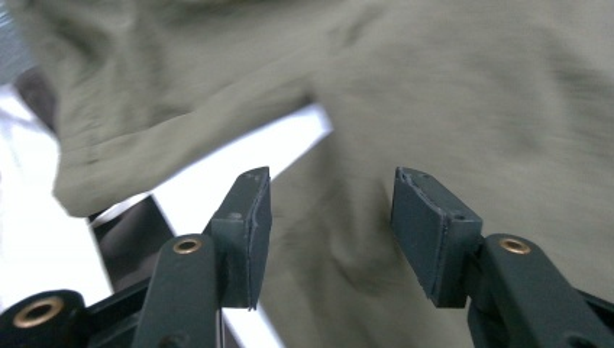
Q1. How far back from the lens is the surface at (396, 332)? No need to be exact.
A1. ~10 centimeters.

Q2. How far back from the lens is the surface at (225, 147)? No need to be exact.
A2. ~13 centimeters.

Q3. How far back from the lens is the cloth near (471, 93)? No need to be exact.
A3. ~15 centimeters.

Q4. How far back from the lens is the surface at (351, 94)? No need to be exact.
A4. ~14 centimeters.

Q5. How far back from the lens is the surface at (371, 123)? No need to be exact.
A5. ~13 centimeters.

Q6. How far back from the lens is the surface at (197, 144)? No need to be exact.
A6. ~13 centimeters.

